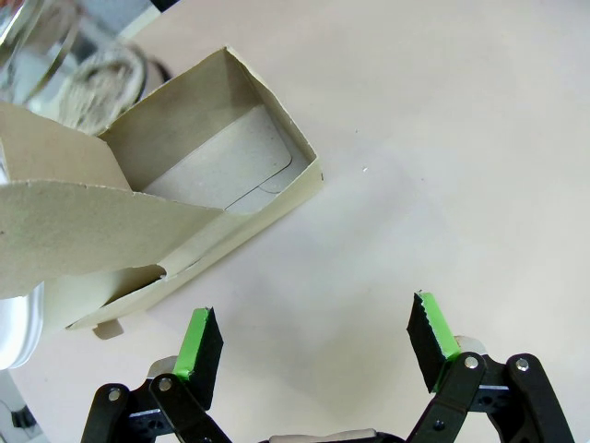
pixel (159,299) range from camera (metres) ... 0.251
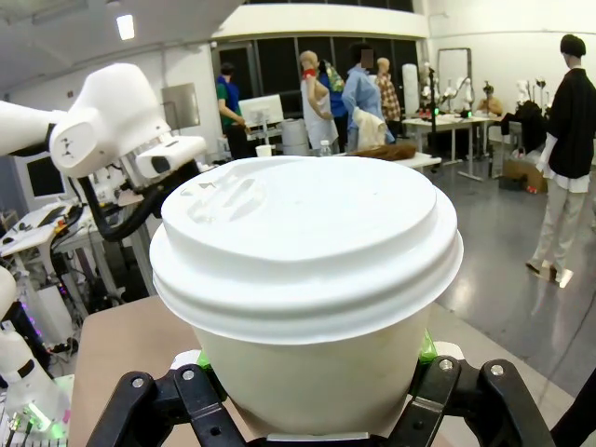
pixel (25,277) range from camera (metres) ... 1.690
